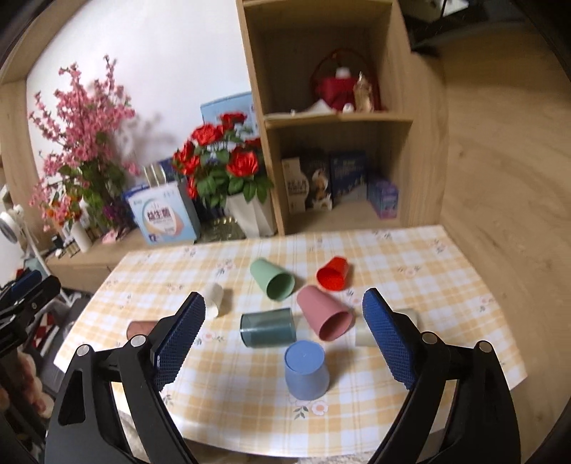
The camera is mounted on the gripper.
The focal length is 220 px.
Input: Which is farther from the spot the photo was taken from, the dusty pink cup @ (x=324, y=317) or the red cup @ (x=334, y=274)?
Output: The red cup
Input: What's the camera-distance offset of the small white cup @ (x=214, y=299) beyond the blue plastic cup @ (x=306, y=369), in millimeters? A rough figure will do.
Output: Roughly 207 millimeters
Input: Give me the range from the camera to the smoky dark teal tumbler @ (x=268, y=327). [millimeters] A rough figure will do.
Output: Roughly 352 millimeters
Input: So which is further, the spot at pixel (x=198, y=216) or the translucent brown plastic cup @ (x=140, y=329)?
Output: The spot at pixel (x=198, y=216)
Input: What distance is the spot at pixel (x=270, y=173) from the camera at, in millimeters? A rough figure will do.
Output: Roughly 585 millimeters
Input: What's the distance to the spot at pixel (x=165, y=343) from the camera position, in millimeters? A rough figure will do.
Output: Roughly 71 millimeters
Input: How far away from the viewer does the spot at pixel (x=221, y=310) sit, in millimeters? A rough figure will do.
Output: Roughly 474 millimeters
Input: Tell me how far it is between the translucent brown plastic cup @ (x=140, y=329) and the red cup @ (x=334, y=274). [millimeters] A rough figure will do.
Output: Roughly 449 millimeters
